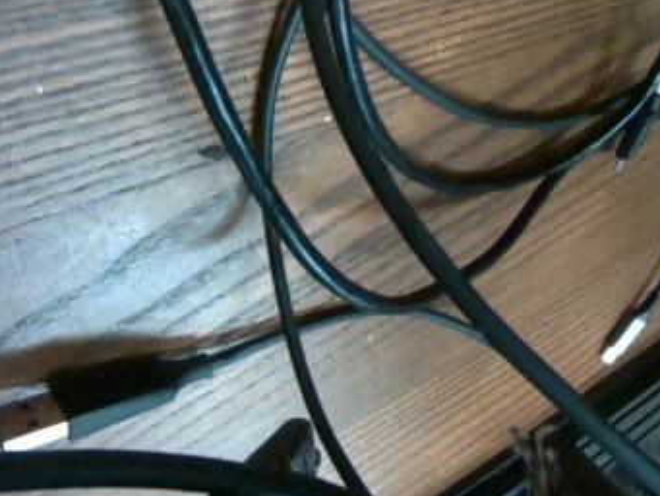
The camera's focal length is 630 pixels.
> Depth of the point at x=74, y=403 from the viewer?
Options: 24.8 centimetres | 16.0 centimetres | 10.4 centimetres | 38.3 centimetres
16.0 centimetres
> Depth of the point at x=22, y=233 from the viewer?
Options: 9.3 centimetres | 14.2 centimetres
14.2 centimetres
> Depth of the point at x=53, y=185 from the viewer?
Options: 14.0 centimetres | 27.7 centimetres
14.0 centimetres
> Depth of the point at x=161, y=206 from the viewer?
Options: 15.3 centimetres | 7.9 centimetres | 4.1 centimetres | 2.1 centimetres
15.3 centimetres
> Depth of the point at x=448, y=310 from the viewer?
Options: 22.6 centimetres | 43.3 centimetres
22.6 centimetres
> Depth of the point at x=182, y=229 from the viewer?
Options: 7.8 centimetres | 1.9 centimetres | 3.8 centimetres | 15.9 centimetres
15.9 centimetres
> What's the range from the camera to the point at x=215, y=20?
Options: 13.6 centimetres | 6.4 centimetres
13.6 centimetres
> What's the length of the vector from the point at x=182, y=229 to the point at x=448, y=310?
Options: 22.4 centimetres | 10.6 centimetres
10.6 centimetres
